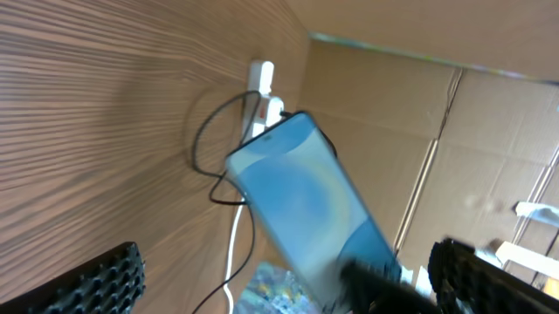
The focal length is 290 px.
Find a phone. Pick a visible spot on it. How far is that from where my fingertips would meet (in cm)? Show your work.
Where the fingertips would meet: pixel (277, 257), depth ≈ 9.5 cm
Phone: pixel (288, 174), depth ≈ 20.9 cm
Forward = object depth - fingertip depth = 20.9 - 9.5 = 11.4 cm
Right of the fingertips ≈ 0.7 cm
Down from the fingertips ≈ -2.1 cm
Distance = √(forward² + right² + down²) = √(11.4² + 0.7² + (-2.1)²) = 11.6 cm
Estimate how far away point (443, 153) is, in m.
0.857
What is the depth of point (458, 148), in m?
0.845
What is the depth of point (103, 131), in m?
0.227
